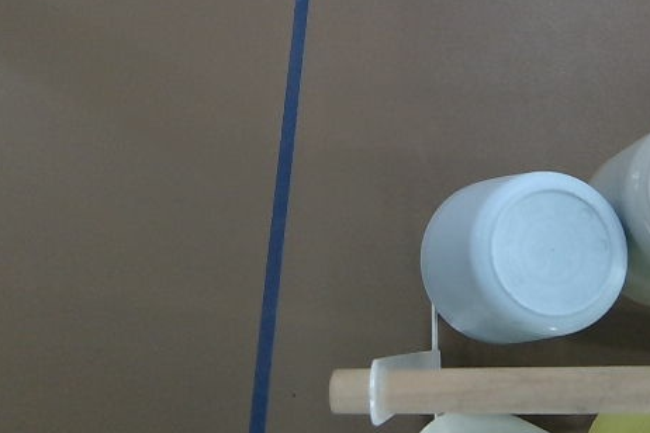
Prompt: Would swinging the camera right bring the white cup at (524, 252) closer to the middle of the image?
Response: yes

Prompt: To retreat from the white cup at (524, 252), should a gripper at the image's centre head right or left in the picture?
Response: left

